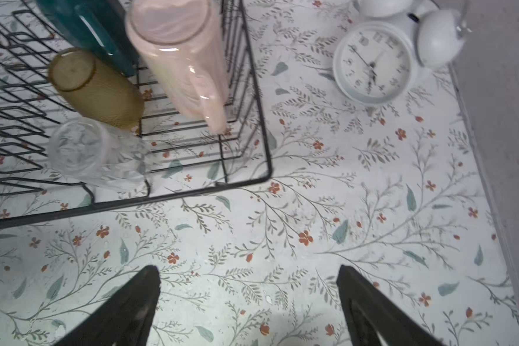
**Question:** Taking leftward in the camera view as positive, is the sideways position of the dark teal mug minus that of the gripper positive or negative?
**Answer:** positive

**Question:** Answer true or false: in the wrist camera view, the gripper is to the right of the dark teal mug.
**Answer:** true

